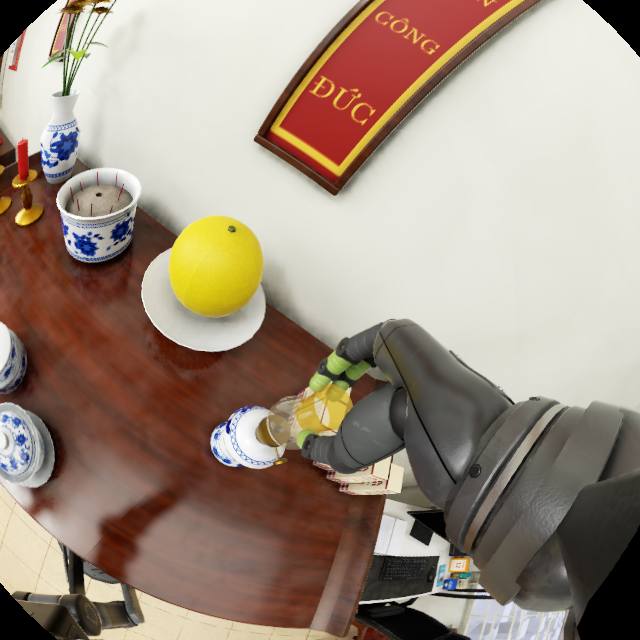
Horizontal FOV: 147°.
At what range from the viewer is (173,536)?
212 mm

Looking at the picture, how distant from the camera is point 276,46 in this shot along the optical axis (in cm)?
21.4

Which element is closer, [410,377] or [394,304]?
[410,377]

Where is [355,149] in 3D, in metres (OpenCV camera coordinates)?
(0.052, -0.251, 0.306)

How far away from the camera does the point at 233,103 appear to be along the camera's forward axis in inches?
11.58

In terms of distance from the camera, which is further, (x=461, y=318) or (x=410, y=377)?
(x=461, y=318)

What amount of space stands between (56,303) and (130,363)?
191 mm

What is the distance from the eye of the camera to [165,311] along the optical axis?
33.6 centimetres

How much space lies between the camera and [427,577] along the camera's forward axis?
0.78 m

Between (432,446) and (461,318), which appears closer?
(432,446)

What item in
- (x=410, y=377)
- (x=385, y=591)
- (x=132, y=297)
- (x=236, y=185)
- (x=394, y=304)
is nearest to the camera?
(x=410, y=377)

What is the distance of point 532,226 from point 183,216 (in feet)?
2.30

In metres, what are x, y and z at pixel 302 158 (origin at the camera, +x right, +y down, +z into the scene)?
(-0.027, -0.253, 0.335)

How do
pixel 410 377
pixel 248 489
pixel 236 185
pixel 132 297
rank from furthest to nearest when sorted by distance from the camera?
pixel 236 185
pixel 132 297
pixel 248 489
pixel 410 377

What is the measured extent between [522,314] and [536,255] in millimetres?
137

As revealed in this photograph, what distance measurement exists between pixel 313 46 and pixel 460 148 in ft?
0.89

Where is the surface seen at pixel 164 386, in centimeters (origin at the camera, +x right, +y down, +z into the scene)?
(-24.5, 10.5, 33.1)

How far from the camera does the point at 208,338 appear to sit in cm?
35.9

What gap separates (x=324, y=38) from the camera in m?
0.19

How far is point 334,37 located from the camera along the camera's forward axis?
18.3 centimetres

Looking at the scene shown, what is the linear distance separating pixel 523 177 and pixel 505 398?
0.40 meters

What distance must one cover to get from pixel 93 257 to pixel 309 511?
598 millimetres

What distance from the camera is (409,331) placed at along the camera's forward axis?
118 millimetres
